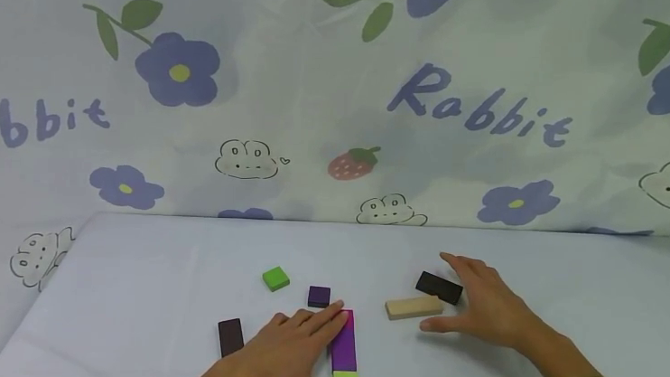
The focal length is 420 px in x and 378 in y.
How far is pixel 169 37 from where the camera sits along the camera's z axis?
0.46 m

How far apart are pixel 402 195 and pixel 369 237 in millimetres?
108

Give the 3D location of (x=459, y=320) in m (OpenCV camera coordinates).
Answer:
(0.151, 0.179, 0.537)

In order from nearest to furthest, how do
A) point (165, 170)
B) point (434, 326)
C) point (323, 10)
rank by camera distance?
point (323, 10) → point (434, 326) → point (165, 170)

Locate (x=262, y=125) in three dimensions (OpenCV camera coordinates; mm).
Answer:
(-98, -95, 559)

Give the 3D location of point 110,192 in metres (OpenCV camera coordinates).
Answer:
(-0.372, 0.008, 0.669)

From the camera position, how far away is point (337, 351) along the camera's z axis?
1.774 ft

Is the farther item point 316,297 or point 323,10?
point 316,297

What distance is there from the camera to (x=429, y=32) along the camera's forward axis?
0.47m

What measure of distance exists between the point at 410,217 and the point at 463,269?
171mm

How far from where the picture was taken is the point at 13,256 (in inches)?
21.25

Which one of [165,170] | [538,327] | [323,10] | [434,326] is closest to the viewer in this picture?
[323,10]

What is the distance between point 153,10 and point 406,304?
51.8 centimetres

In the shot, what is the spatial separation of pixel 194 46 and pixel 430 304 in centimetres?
48.4

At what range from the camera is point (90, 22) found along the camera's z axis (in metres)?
0.46

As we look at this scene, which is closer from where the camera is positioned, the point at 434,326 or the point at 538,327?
the point at 538,327

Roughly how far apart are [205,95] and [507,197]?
1.583ft

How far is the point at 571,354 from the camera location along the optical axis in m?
0.47

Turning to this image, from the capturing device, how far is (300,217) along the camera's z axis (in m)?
0.73

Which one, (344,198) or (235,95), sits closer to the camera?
(235,95)

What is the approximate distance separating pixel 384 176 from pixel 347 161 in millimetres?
67

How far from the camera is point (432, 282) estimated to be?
0.63 metres

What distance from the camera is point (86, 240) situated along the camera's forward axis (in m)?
0.67
